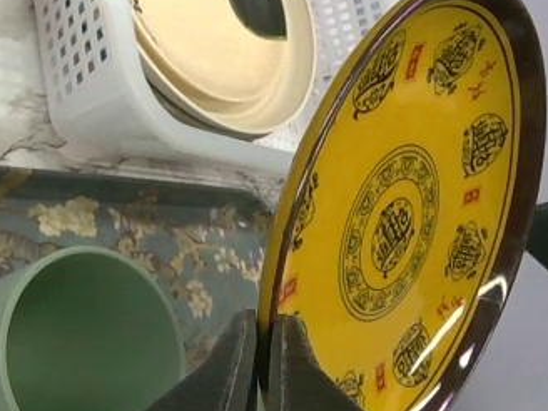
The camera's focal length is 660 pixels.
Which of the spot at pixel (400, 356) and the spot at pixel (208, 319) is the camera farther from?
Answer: the spot at pixel (208, 319)
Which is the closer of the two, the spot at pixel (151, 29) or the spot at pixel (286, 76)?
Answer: the spot at pixel (151, 29)
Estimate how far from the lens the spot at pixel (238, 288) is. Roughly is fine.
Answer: ~0.47m
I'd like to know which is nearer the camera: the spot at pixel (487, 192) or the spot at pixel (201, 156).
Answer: the spot at pixel (487, 192)
